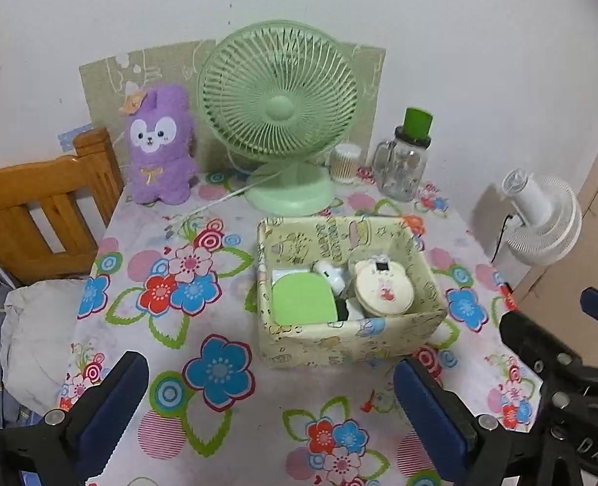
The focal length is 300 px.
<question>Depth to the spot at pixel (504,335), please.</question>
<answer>12.2 cm.</answer>
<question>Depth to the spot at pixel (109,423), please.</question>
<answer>6.7 cm.</answer>
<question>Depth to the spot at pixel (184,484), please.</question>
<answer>21.6 cm.</answer>
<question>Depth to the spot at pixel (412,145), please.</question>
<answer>50.5 cm.</answer>
